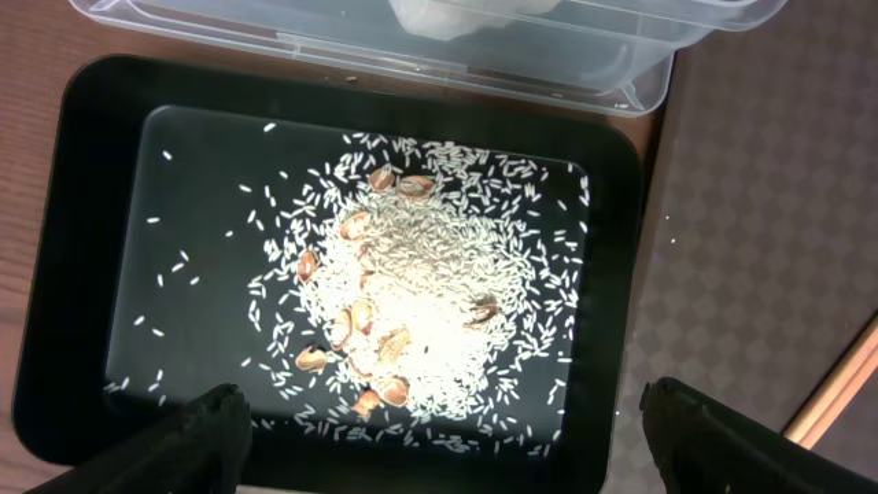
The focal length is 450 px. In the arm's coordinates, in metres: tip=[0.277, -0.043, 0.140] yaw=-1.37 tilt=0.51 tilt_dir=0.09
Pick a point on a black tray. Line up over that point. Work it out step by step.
Black tray: at (72, 423)
Going straight down, the gripper lands at: (422, 324)
Offset right in the image ≈ -0.170 m
Offset up in the image ≈ -0.048 m
Image right, in the arm's axes = (cos(yaw), sin(yaw)) = (cos(-1.37), sin(-1.37)) = (0.199, -0.980)
Image up, in the arm's axes = (-sin(yaw), cos(yaw)) = (0.980, 0.199)
Move = offset right × image right + offset up × image up = -0.170 × (0.199, -0.980) + (-0.048) × (0.980, 0.199) = (-0.081, 0.157) m
New position = tip + move = (0.277, -0.043) + (-0.081, 0.157) = (0.196, 0.114) m
Distance to move = √((-0.081)² + 0.157²) = 0.177 m
Lined up before moving (within 0.02 m)? 0.177 ≥ 0.02, so no
